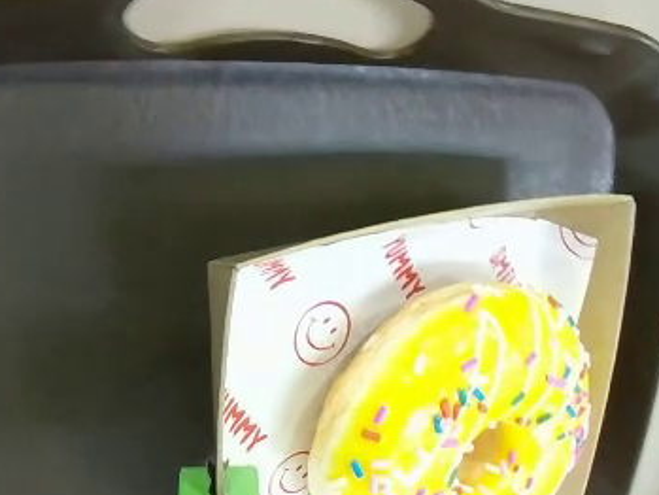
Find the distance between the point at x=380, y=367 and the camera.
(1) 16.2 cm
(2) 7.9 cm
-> 1
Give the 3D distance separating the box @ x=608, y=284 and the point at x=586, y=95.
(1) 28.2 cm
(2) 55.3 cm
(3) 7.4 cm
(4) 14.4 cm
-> 3
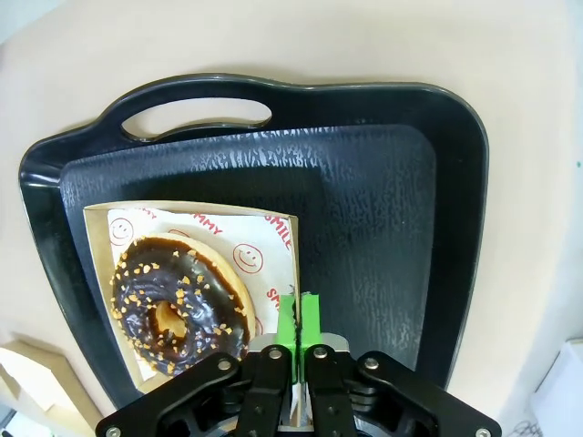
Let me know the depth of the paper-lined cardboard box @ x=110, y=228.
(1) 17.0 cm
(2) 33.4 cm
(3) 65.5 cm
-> 1
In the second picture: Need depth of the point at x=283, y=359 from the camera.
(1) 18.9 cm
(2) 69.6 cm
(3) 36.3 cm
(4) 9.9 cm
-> 4
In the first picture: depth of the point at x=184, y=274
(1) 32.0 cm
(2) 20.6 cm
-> 2
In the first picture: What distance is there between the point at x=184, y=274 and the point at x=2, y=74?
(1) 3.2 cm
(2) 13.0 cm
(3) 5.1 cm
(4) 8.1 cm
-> 4
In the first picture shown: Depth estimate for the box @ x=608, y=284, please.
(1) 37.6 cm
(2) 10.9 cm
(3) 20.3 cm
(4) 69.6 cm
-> 3
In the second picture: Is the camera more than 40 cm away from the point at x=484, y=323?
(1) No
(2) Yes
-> 1
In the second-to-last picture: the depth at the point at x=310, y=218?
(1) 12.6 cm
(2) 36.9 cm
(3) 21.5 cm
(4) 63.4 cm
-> 3
